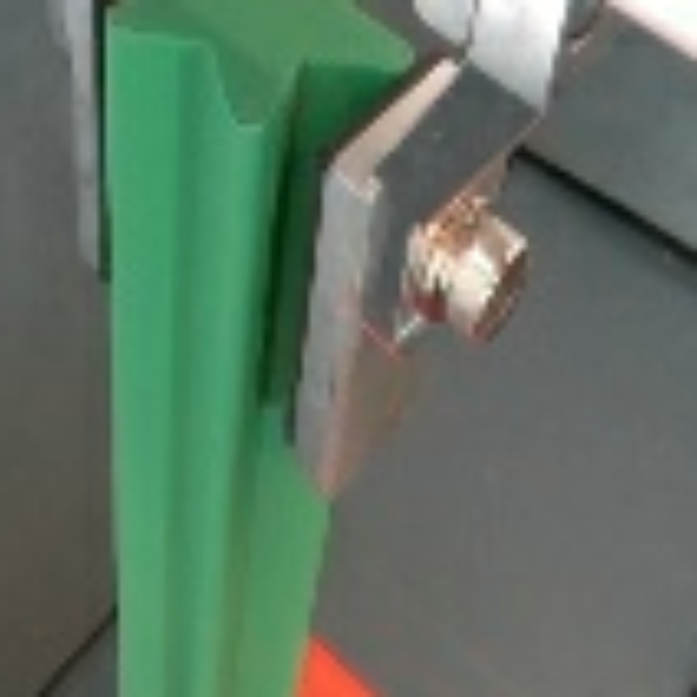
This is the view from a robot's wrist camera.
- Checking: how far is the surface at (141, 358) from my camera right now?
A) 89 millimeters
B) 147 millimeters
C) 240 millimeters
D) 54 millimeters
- B) 147 millimeters
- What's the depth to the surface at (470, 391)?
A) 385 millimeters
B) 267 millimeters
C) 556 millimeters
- C) 556 millimeters
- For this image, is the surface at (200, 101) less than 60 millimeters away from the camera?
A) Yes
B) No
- B) No
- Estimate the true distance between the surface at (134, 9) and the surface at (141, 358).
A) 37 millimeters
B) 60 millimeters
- A) 37 millimeters
